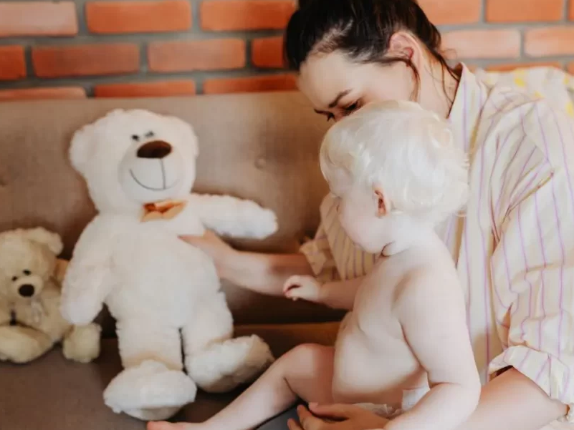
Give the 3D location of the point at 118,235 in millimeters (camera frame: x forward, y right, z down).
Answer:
(1247, -296, 36)

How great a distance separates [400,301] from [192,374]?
1.73ft

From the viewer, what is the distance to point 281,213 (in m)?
1.44

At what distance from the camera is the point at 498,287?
941 mm

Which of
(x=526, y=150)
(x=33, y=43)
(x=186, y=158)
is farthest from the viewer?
(x=33, y=43)

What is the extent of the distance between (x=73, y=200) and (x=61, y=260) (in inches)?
4.7

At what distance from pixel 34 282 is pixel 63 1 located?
2.03 ft

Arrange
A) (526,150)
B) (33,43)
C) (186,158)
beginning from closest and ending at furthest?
(526,150) → (186,158) → (33,43)

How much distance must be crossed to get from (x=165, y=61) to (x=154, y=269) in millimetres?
573

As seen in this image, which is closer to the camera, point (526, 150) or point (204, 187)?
point (526, 150)

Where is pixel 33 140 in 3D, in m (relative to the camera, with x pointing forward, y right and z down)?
(1.38, -0.49, -0.14)

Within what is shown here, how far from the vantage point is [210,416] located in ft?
3.85

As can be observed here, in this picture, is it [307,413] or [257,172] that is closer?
[307,413]

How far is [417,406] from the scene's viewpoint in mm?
812

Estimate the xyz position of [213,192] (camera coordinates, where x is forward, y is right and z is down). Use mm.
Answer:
(1426, -149, -47)

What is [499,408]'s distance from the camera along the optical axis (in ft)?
2.82

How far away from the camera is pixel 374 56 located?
1.01 meters

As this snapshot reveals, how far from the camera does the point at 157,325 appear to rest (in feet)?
4.10

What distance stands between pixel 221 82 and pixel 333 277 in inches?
23.0

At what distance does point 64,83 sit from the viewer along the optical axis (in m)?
1.58

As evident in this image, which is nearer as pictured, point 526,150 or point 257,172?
point 526,150

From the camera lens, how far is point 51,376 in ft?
4.20

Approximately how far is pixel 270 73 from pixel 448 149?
2.94ft
